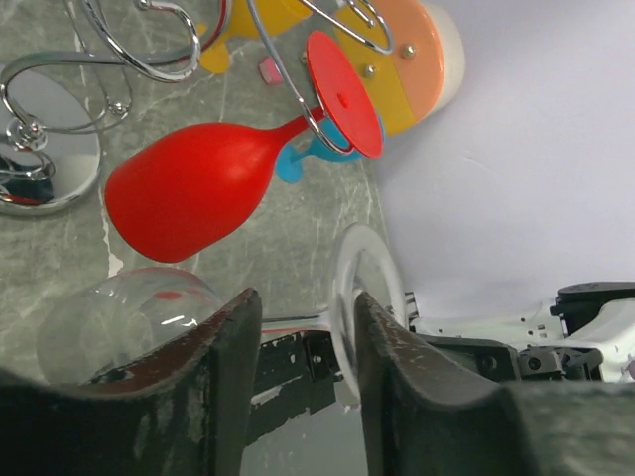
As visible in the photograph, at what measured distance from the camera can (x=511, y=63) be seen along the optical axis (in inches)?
31.88

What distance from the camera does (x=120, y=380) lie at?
7.0cm

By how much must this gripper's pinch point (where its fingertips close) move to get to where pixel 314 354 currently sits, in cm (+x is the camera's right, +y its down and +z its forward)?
(-0.1, 16.0, 50.7)

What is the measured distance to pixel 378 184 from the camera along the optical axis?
0.996 meters

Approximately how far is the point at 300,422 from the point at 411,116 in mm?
520

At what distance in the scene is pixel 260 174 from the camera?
27.1 centimetres

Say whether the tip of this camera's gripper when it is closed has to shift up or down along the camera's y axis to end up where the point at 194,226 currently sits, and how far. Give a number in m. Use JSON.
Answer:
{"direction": "up", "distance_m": 0.026}

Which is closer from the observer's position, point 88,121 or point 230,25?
point 88,121

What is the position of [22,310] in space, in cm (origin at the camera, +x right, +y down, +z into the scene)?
(-26.5, 6.6, 38.5)

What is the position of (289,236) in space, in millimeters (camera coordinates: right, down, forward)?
(-44, -2, 684)

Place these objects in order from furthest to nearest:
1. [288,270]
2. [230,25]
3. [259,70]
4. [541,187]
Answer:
[541,187]
[259,70]
[288,270]
[230,25]

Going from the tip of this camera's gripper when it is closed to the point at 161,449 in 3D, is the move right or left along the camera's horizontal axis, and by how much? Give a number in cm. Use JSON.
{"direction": "left", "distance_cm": 1.8}

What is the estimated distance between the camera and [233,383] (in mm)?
101

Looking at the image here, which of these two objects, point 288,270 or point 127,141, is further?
point 288,270

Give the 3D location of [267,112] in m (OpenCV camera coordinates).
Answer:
(-0.082, -0.206, 0.705)

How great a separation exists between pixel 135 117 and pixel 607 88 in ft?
2.471

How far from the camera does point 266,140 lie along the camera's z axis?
26.0 centimetres

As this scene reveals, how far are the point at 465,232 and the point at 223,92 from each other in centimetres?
54.8

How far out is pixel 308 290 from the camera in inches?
27.24

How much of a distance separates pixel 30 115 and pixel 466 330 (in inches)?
21.53

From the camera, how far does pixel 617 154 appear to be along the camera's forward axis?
0.719m

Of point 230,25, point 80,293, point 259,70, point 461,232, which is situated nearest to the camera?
point 80,293

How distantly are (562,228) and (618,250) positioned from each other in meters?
0.095

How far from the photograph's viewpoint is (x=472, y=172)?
34.11 inches

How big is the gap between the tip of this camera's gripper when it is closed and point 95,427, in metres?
0.104

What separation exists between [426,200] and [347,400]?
0.456 meters

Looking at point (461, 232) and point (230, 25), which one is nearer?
point (230, 25)
